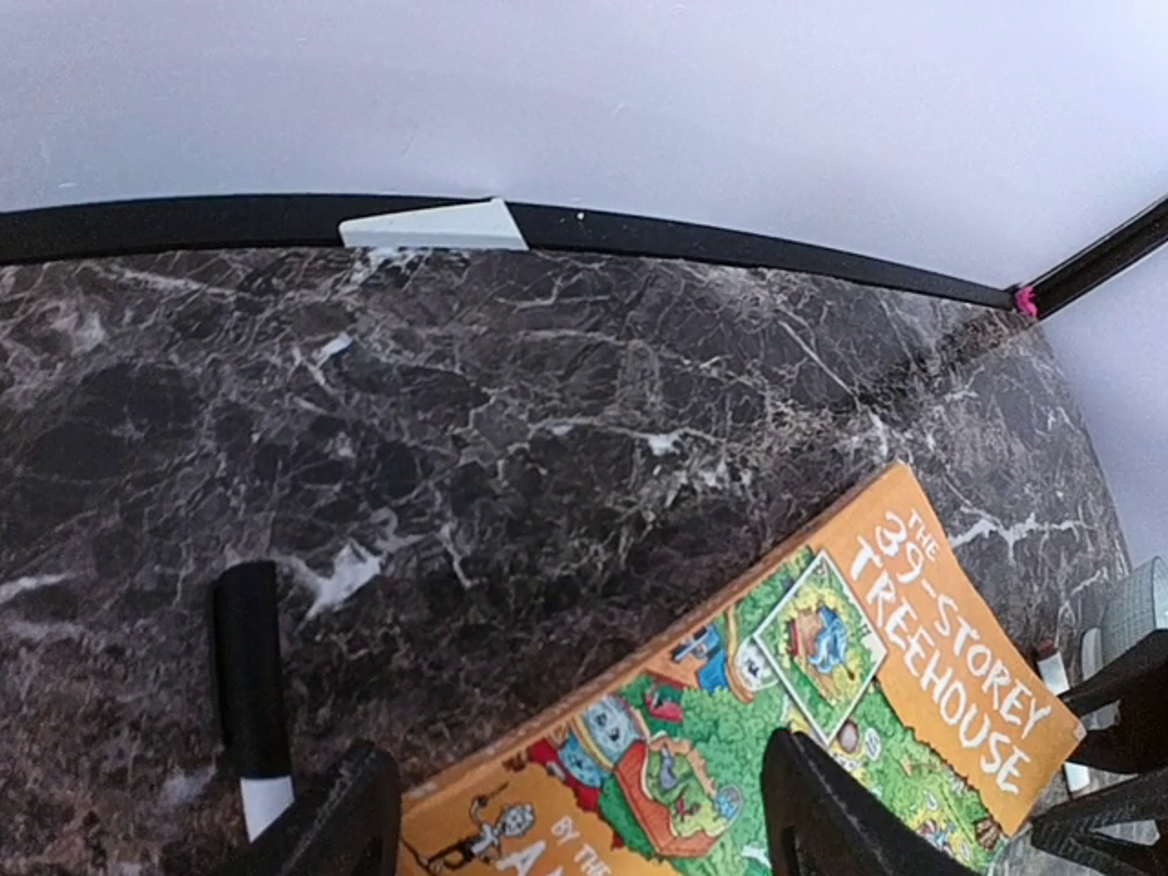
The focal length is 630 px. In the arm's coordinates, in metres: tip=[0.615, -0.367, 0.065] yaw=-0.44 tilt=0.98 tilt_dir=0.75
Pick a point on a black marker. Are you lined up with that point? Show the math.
Black marker: pixel (247, 677)
Where the gripper would land if lowered straight down: (537, 767)
Offset right in the image: about -0.054 m
Offset up in the image: about 0.013 m
Image right, in the arm's axes = (cos(yaw), sin(yaw)) = (cos(-0.44), sin(-0.44)) = (0.905, -0.426)
Image up, in the arm's axes = (-sin(yaw), cos(yaw)) = (0.426, 0.905)
Move = offset right * image right + offset up * image up = -0.054 * (0.905, -0.426) + 0.013 * (0.426, 0.905) = (-0.043, 0.035) m
New position = tip + move = (0.615, -0.367) + (-0.043, 0.035) = (0.572, -0.332) m
Distance to move = sqrt((-0.043)^2 + 0.035^2) = 0.055 m
Lined up (within 0.02 m)? 0.055 >= 0.02, so no
